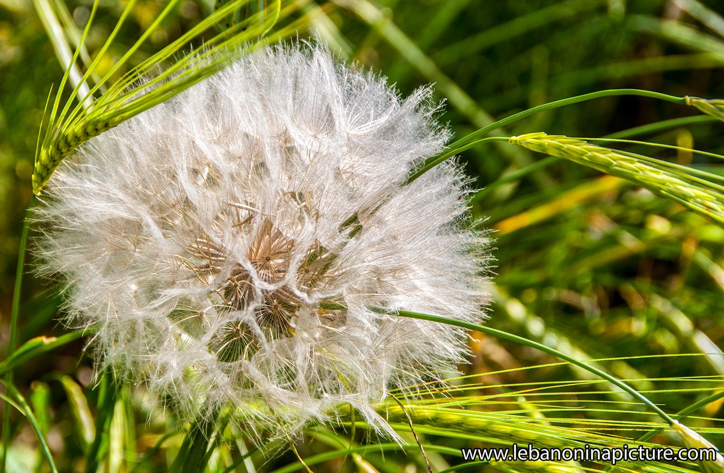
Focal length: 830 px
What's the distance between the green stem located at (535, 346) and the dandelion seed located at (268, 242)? 2.3 inches
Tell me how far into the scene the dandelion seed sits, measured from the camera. 6.8 inches
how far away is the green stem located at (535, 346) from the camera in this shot 6.1 inches
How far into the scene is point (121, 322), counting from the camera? 6.8 inches
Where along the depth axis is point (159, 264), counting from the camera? 6.8 inches
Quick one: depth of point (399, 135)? 7.2 inches
